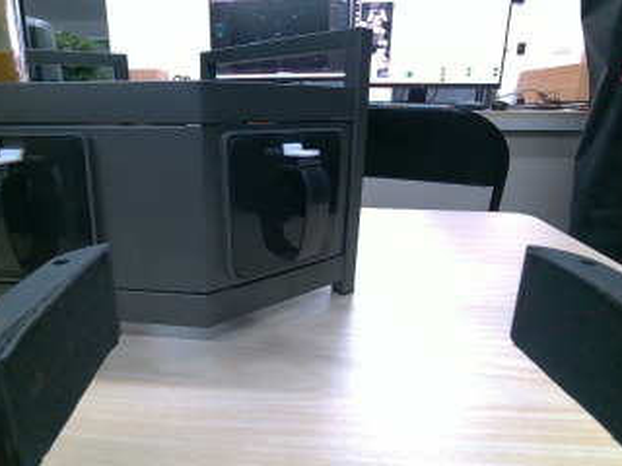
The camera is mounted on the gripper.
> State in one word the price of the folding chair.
Unknown
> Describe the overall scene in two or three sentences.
A dark grey, angular unit with glossy black panels and white-tipped handles sits on a light wood-grain table, with two dark gripper fingers reaching in from the left and right edges. Behind the table are a black-backed chair and a desk with lit screens and some cables. The setting looks like an office or lab.
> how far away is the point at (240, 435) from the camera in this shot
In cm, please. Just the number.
14.1
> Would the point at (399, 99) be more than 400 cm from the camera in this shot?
no
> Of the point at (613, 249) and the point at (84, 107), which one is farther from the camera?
point at (613, 249)
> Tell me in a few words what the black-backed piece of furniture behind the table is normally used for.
Sitting on.
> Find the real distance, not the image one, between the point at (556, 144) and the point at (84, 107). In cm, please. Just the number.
165.7
